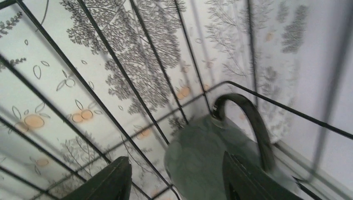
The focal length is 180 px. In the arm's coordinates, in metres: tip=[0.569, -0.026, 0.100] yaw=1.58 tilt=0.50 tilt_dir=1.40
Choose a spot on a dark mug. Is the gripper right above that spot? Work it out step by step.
Dark mug: pixel (199, 163)
Where the gripper would land: (135, 95)
Error right in the picture ≈ 0.028 m
Error up in the picture ≈ -0.037 m
Picture right, in the arm's axes = (cos(yaw), sin(yaw)) = (cos(1.58), sin(1.58)) = (-0.009, 1.000)
Picture up, in the arm's axes = (-sin(yaw), cos(yaw)) = (-1.000, -0.009)
Move = error right * picture right + error up * picture up = 0.028 * (-0.009, 1.000) + (-0.037) * (-1.000, -0.009) = (0.037, 0.028) m
New position = tip + move = (0.569, -0.026) + (0.037, 0.028) = (0.606, 0.002) m
Length of the move = sqrt(0.037^2 + 0.028^2) = 0.046 m
Lined up (within 0.02 m)? 0.046 >= 0.02, so no
